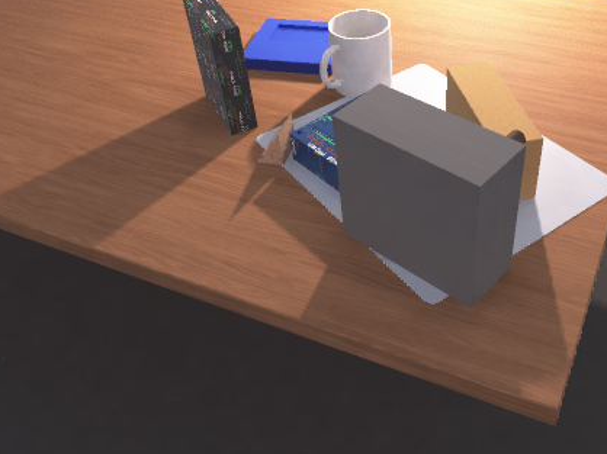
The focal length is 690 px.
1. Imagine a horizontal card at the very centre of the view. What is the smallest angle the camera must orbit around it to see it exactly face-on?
46 degrees
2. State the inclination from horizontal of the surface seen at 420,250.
90 degrees
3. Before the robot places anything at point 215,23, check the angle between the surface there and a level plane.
1 degree
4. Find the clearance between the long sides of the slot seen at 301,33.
5 cm
